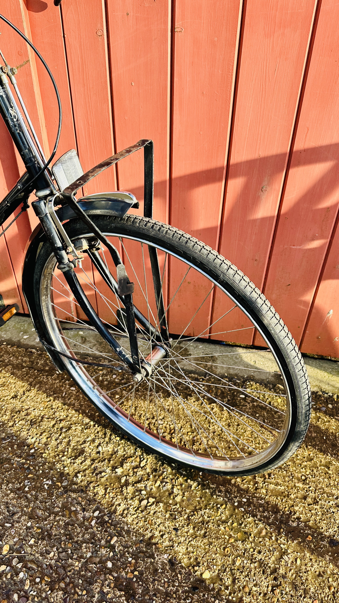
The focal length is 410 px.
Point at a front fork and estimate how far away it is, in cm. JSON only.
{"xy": [115, 287], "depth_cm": 72.4}
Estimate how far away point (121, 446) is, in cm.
87.1
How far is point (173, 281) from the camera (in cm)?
106.9
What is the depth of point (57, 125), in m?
0.932
